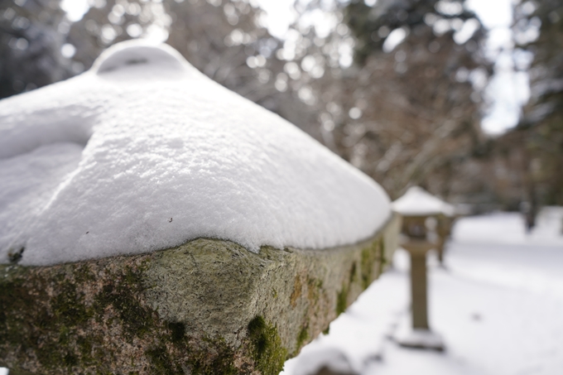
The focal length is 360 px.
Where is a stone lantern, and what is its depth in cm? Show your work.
Location: (417, 244)
Edges: (421, 347), (422, 189)
Apparent size = √((422 - 421)² + (347 - 189)²) = 158 px
Real size ≈ 178.0 cm
Distance from the camera = focal length · real size / apparent size = 360 · 178.0 / 158 = 405.6 cm
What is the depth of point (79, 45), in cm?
555.1
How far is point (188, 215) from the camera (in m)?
1.163
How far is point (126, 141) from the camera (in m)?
1.291
